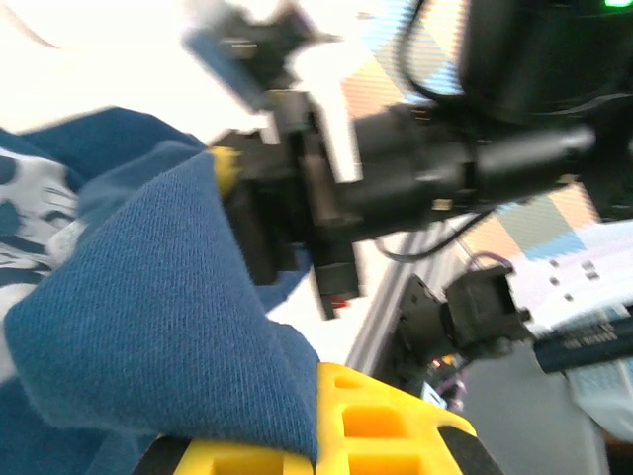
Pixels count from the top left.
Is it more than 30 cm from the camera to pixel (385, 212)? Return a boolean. False
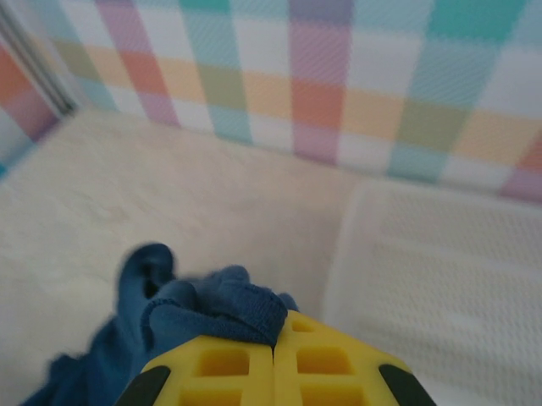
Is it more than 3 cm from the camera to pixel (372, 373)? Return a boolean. True
